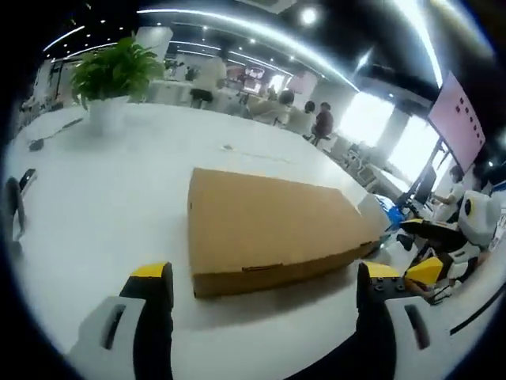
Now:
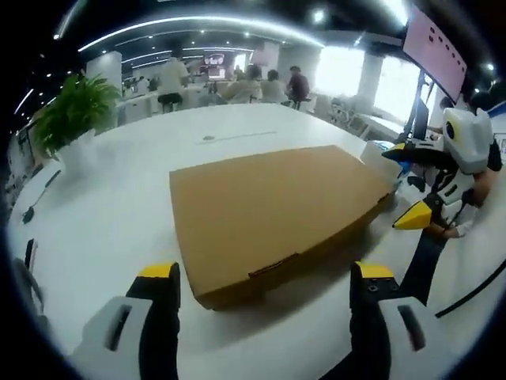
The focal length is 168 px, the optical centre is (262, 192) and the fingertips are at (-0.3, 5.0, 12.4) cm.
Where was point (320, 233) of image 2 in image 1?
[304, 256]
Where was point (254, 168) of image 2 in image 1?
[265, 189]
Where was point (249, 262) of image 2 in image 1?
[245, 259]
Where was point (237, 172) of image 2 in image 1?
[250, 189]
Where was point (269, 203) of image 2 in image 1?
[271, 220]
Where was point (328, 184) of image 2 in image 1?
[321, 220]
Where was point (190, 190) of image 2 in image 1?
[209, 188]
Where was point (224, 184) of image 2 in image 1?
[238, 194]
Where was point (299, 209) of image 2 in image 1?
[293, 232]
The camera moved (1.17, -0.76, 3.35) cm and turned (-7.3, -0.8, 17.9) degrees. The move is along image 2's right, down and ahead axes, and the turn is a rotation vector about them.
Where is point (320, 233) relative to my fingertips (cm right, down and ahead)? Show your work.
Match in image 1: (304, 256)
Lens distortion: small
With the camera's turn undone = (304, 256) rotated by (7.3, 0.8, -17.9) degrees = (319, 217)
Parallax in y = 217 - 233 = -16 px
Pixels from centre = 217 - 192 = 25 px
Depth = (focal length * move down - pixels from centre * move ahead) / parallax = (168 * (-0.76) - 25 * 3.35) / (-16) = (-127.68 - 83.75) / (-16) = -211.43 / (-16) = 13.2 cm
Right of the camera ~ 4.9 cm
Down from the camera ~ 3.4 cm
Offset = (right, down, depth) - fingertips = (4.9, 3.4, 13.2) - (-0.3, 5.0, 12.4) = (5.2, -1.6, 0.8) cm
Between the fingers? no
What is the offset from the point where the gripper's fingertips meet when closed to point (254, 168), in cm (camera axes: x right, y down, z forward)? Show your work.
Match in image 1: (265, 189)
Lens distortion: small
With the camera's turn undone = (265, 189) rotated by (7.3, 0.8, -17.9) degrees = (263, 167)
Parallax in x = 263 - 254 = 9 px, too small to triangulate
Depth ~ 20.5 cm
Right of the camera = (x - centre x) * depth / focal length = (254 - 262) * 20.5 / 168 = -1.0 cm
Down from the camera = (y - centre y) * depth / focal length = (168 - 192) * 20.5 / 168 = -2.9 cm
Offset = (right, down, depth) - fingertips = (-1.0, -2.9, 20.5) - (-0.3, 5.0, 12.4) = (-0.7, -7.9, 8.1) cm
Between the fingers? no
